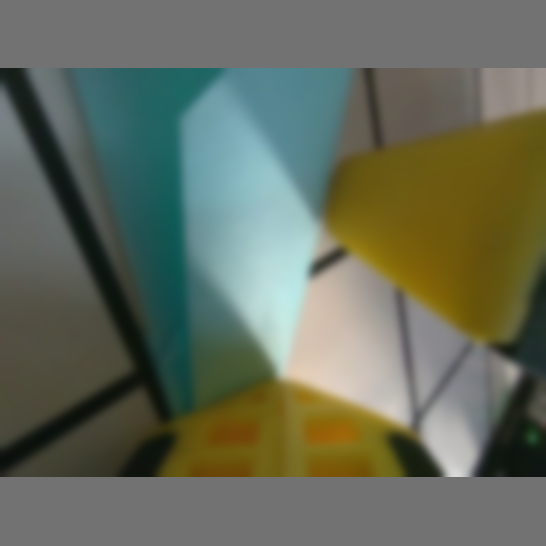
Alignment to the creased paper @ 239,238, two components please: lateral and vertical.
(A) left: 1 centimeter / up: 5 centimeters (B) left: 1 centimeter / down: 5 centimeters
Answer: A
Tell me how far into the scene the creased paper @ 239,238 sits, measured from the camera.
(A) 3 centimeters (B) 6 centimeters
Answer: B
